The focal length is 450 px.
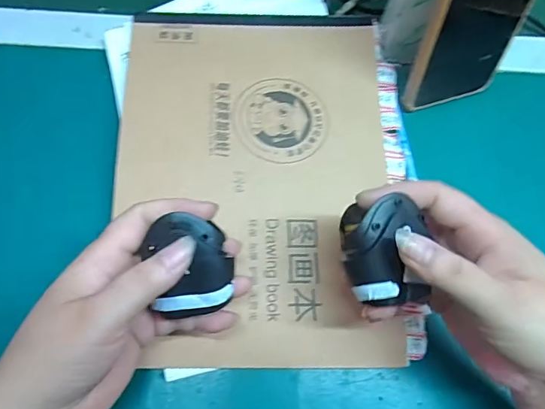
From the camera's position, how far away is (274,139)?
1.164 feet

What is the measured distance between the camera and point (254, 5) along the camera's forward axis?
406mm

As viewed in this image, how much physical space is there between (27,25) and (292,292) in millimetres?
340

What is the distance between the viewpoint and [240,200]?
1.119 feet

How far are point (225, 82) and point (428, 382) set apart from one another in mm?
268

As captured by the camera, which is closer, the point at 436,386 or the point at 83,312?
the point at 83,312

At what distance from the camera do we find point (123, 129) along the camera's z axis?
0.34 metres

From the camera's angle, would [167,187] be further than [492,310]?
Yes

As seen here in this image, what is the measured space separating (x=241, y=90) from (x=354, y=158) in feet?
0.34

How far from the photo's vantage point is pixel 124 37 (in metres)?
0.37

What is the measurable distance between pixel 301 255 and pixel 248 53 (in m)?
0.17

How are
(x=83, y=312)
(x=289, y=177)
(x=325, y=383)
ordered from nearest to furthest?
(x=83, y=312), (x=325, y=383), (x=289, y=177)

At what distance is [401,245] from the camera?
0.23 m

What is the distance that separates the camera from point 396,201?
0.821ft

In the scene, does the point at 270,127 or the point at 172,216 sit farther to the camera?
the point at 270,127

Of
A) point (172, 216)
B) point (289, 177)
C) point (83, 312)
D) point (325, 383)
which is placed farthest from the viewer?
point (289, 177)

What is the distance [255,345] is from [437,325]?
0.13 m

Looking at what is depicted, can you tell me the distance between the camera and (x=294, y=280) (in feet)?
1.08

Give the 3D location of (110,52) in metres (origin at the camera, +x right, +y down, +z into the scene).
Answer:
(-0.137, -0.128, 0.374)

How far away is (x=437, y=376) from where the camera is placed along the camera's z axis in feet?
1.05

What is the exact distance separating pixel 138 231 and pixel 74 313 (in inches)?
2.32

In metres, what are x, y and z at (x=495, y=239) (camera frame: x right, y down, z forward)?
(0.118, 0.019, 0.250)

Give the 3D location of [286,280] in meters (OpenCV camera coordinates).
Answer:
(0.009, 0.054, 0.330)
